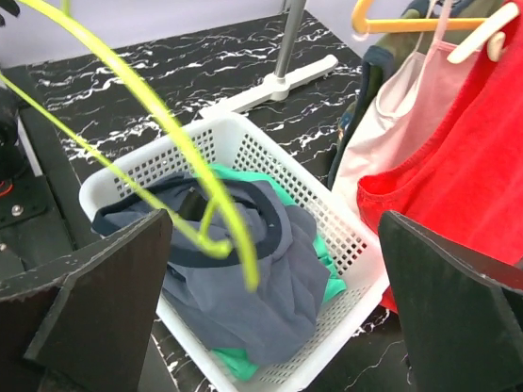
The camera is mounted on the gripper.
Query: Suppose two grippers wait at opposite side edges of the image. Which one, left or right, has the shorter reach to the red cloth at [489, 180]?
Result: right
Query: If x were measured leftward from the right edge, which of the red cloth at [489, 180] and the image centre would have the higher x, the object or the centre?
Result: the centre
